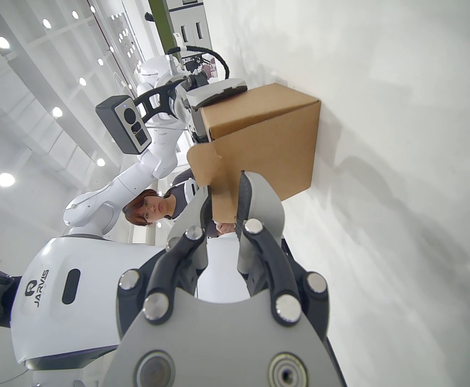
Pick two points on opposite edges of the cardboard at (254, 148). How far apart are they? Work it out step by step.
True size ≈ 9.7 cm
Edge pixels: (194, 175), (318, 120)
Apparent size = √((318 - 194)² + (175 - 120)²) = 136 px
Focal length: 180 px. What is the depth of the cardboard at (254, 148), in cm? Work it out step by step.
Depth = focal length · true size / apparent size = 180 · 9.7 / 136 = 12.8 cm
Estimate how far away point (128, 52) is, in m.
5.749
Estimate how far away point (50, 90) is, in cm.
371.9
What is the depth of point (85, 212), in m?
0.498
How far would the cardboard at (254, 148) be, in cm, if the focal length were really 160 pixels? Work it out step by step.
Depth = focal length · true size / apparent size = 160 · 9.7 / 136 = 11.4 cm
